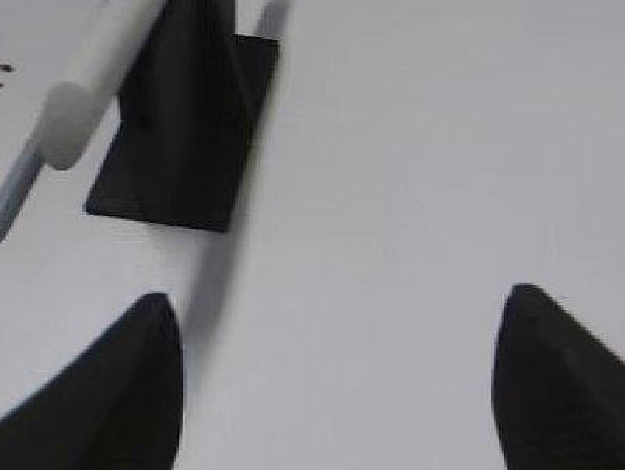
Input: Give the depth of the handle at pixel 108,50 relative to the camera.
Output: 283 millimetres.
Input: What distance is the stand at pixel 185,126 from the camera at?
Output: 401 millimetres.
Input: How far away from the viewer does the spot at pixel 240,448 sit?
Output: 352 millimetres.
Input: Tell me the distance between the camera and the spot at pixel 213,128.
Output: 452 millimetres.
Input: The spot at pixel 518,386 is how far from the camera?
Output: 109 millimetres.
